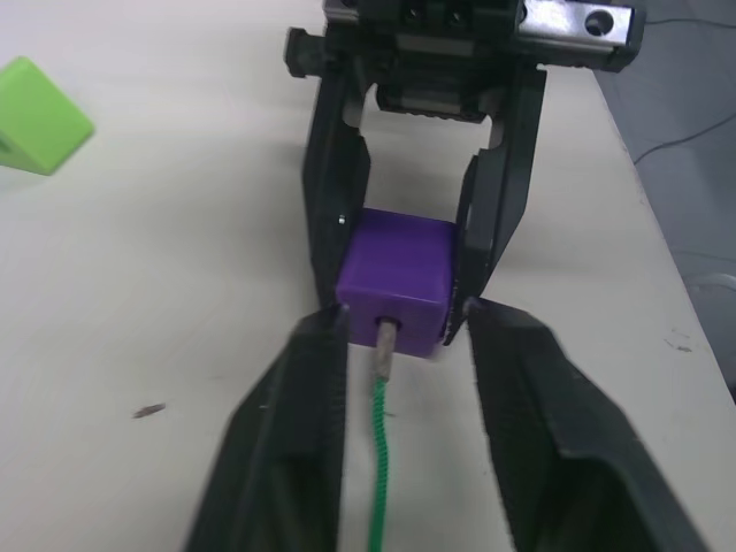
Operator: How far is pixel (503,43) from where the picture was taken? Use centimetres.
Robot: Estimated at 10.7 cm.
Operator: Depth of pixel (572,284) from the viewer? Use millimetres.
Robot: Roughly 151 mm.
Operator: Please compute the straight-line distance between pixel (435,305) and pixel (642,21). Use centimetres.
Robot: approx 8.1 cm
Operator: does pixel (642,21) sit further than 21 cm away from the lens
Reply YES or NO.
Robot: NO
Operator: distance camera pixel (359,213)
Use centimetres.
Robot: Maybe 12.8 cm.
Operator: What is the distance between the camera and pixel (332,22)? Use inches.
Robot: Close to 4.6 in.
